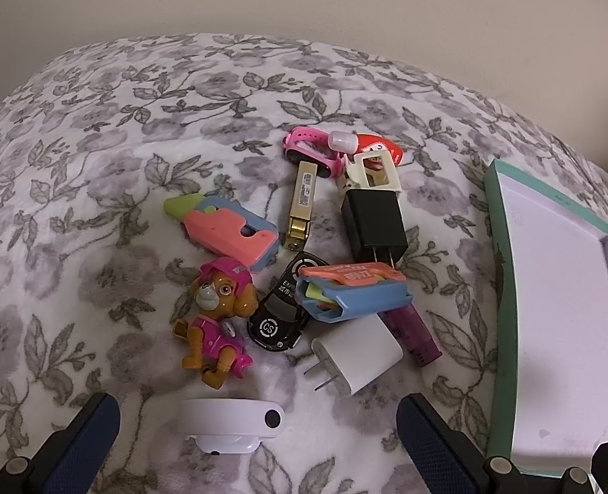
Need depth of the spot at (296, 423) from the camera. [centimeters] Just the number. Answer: 18.4
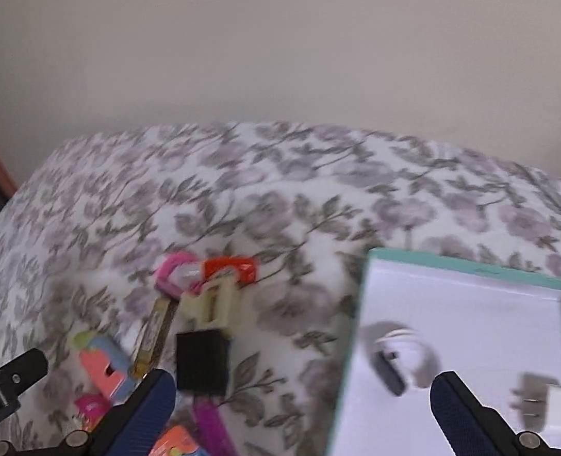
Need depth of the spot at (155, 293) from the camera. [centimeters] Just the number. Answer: 32.2
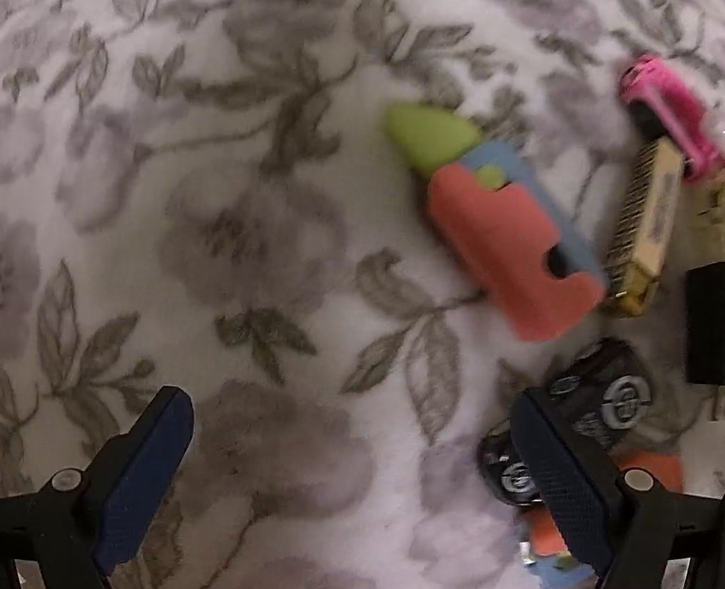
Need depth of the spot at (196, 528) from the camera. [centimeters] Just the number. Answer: 13.7
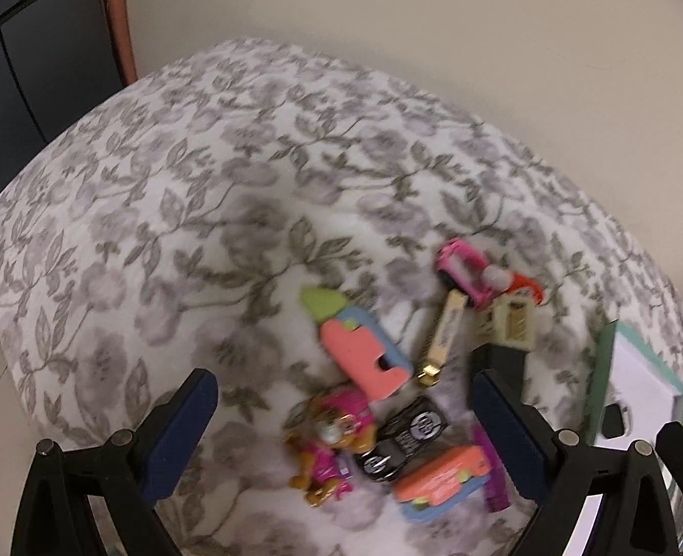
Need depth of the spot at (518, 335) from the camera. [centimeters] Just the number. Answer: 22.6
